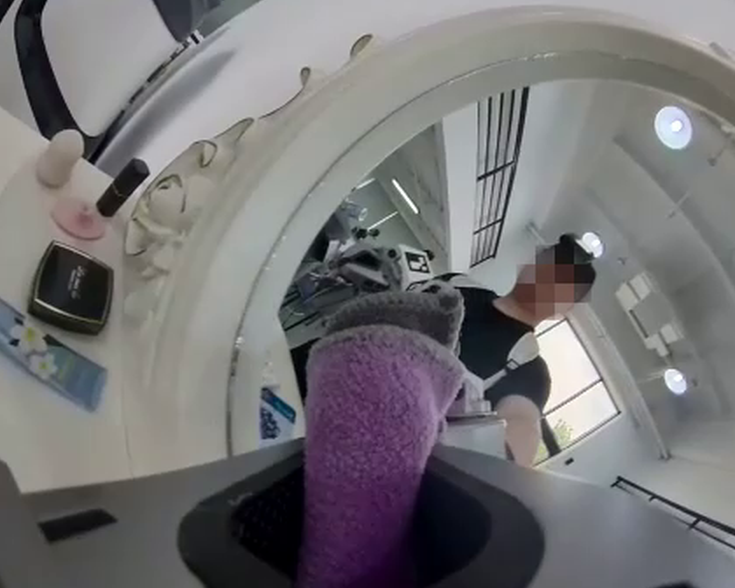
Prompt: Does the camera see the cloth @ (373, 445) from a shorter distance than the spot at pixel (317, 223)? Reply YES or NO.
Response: YES.

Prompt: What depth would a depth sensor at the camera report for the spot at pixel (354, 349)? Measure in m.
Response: 0.077 metres.

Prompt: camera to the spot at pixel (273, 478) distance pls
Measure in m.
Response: 0.065 metres.

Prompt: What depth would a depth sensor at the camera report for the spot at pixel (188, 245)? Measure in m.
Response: 0.150 metres.

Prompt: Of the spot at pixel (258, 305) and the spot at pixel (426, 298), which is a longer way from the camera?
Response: The spot at pixel (258, 305).

